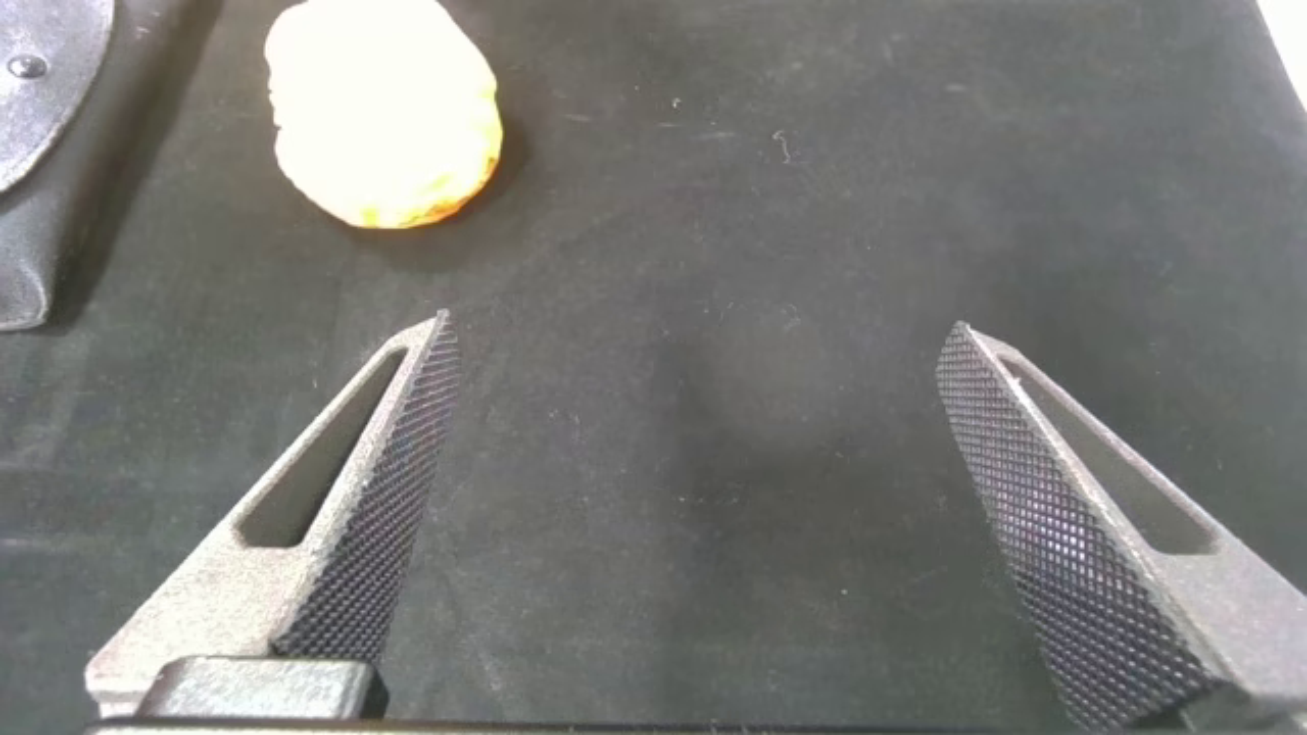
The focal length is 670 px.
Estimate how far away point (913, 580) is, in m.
0.18
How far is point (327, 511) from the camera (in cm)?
8.6
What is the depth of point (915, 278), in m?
0.22
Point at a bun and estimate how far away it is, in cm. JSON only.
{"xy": [389, 113], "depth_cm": 20.0}
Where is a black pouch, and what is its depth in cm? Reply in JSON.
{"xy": [50, 141], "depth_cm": 22.2}
